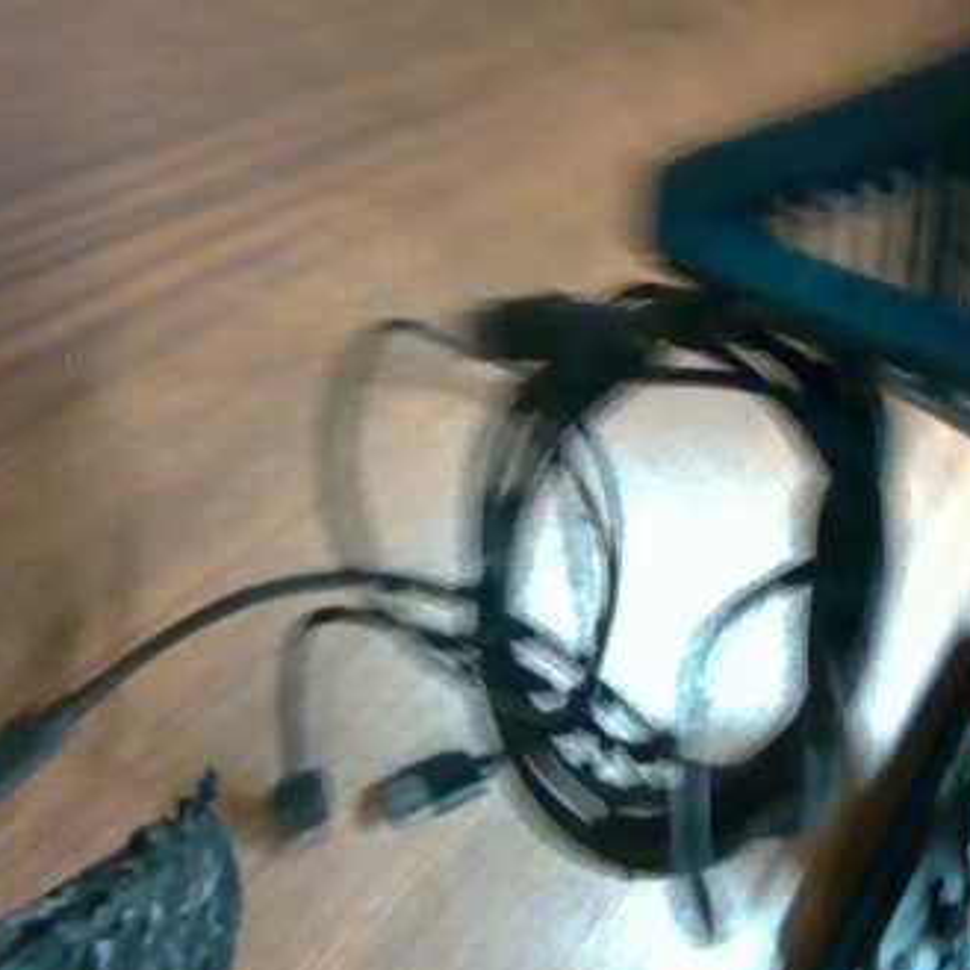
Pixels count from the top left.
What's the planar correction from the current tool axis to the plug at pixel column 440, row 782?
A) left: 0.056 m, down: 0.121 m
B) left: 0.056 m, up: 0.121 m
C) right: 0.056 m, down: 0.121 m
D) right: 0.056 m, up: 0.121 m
A)
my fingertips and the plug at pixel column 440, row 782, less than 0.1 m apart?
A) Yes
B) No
B)
